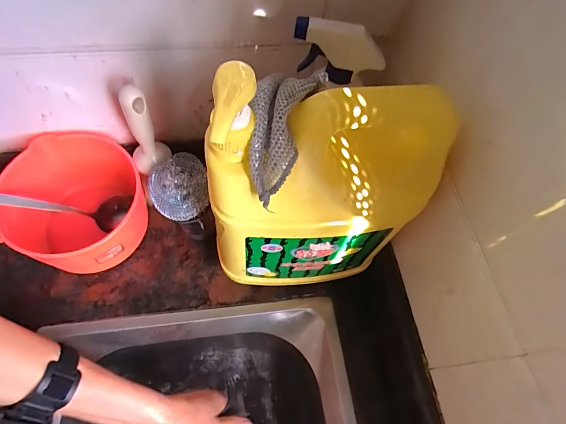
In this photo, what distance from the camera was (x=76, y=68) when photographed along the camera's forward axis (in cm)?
40.2

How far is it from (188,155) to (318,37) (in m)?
0.21

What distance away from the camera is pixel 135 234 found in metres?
0.47

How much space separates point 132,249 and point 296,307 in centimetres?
24.0

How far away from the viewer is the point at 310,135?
0.895 ft

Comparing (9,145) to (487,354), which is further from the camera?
(9,145)

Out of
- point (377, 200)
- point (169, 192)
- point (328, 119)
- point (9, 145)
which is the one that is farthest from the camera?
point (9, 145)

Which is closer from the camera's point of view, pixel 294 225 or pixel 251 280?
pixel 294 225

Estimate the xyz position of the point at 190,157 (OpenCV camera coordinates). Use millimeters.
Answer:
(-119, -70, 461)

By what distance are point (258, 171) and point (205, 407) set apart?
337mm

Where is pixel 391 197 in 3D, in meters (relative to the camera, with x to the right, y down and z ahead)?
(0.091, -0.012, 0.315)

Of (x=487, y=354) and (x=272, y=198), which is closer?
(x=272, y=198)

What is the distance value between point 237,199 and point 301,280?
8.19 inches

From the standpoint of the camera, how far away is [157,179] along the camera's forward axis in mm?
445

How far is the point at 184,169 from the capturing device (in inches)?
17.76

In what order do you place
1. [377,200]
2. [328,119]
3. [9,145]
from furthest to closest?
[9,145] > [377,200] > [328,119]

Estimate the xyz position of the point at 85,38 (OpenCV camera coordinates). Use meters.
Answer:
(-0.204, -0.180, 0.366)

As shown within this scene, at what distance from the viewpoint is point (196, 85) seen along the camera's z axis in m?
0.44

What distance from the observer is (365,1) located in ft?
1.30

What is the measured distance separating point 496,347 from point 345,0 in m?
0.36

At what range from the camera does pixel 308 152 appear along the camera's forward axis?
0.28 metres

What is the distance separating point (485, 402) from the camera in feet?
1.13

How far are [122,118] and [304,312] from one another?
0.36 meters
